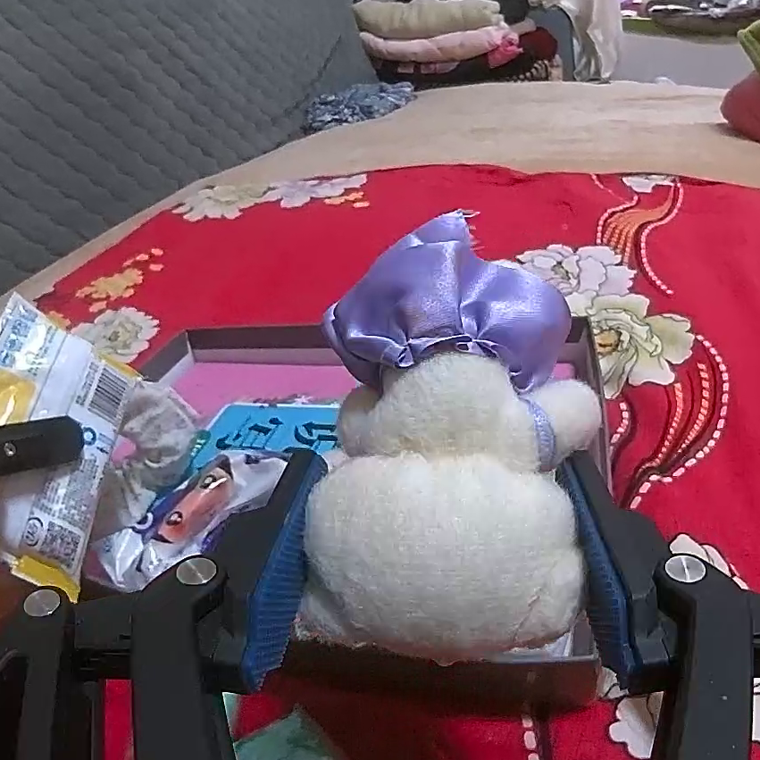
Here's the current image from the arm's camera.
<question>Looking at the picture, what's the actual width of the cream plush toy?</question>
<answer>53 millimeters</answer>
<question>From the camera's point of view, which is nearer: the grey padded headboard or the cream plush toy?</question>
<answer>The cream plush toy</answer>
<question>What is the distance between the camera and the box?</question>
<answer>389 millimeters</answer>
